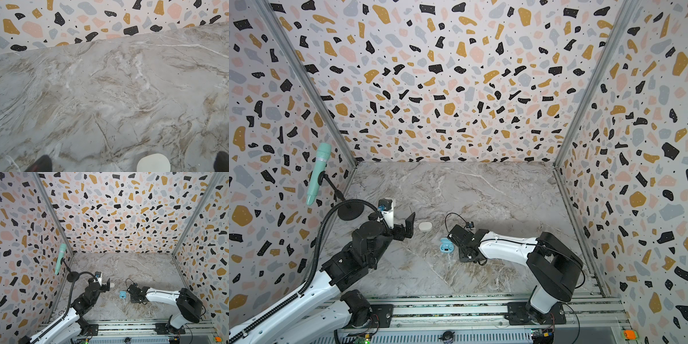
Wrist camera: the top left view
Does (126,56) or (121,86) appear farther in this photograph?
(126,56)

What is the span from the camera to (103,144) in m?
0.354

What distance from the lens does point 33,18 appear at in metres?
0.539

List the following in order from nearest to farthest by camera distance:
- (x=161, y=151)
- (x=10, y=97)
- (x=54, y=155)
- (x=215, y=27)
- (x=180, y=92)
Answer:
(x=161, y=151)
(x=54, y=155)
(x=180, y=92)
(x=10, y=97)
(x=215, y=27)

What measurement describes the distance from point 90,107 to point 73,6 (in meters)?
0.317

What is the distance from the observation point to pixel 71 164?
0.338 meters

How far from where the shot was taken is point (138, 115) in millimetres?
385

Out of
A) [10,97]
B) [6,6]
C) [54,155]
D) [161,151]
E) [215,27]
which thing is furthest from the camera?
[215,27]

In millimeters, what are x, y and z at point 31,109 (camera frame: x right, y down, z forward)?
(-195, 49, 429)

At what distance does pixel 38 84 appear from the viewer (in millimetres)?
480

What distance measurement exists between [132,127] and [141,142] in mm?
36

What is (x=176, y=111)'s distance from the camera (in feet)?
1.242

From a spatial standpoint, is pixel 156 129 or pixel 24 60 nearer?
pixel 156 129

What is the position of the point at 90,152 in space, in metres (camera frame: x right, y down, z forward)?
(-0.044, 0.121, 0.346)

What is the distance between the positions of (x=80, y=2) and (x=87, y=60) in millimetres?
176

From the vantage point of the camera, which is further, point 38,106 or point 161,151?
point 38,106

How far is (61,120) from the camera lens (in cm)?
39.9

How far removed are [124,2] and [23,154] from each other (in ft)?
1.551

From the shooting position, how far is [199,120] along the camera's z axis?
1.175 ft

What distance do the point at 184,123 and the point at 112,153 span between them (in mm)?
165

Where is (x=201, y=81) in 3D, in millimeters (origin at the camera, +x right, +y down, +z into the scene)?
(237, -10, 425)

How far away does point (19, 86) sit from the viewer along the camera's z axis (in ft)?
1.579

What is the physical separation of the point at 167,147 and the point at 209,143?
0.087m
